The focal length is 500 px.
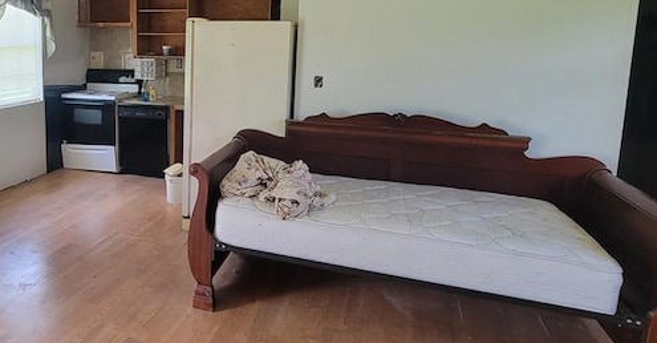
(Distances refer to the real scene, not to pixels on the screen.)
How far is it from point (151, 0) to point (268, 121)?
2710mm

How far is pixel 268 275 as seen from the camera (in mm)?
3028

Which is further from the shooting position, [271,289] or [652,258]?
[271,289]

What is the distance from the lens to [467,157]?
9.85 ft

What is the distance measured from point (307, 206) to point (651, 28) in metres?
3.34

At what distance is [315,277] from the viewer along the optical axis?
9.98ft

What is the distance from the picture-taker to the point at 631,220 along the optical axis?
2.20 metres

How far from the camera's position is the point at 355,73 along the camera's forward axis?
3265 mm

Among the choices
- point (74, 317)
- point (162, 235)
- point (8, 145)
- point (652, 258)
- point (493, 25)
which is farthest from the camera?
point (8, 145)

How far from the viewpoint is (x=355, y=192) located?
2809mm

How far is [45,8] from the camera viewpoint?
15.9 ft

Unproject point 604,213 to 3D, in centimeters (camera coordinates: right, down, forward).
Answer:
(140, 21, 248)

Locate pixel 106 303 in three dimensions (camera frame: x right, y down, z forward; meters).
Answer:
(-1.14, 0.68, 2.65)

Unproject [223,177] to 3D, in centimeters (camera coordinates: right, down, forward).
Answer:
(-57, 3, 274)

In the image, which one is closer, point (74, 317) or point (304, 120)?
point (74, 317)

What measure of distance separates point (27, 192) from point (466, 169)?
3.86m

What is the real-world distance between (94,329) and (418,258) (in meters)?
1.55

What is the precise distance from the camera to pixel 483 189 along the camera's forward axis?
9.89 feet

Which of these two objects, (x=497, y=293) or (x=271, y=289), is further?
(x=271, y=289)

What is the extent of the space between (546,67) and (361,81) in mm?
1145

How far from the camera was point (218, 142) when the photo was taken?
11.7 feet

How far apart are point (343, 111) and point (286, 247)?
119cm

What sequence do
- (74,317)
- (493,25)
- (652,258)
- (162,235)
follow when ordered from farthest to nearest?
1. (162,235)
2. (493,25)
3. (74,317)
4. (652,258)
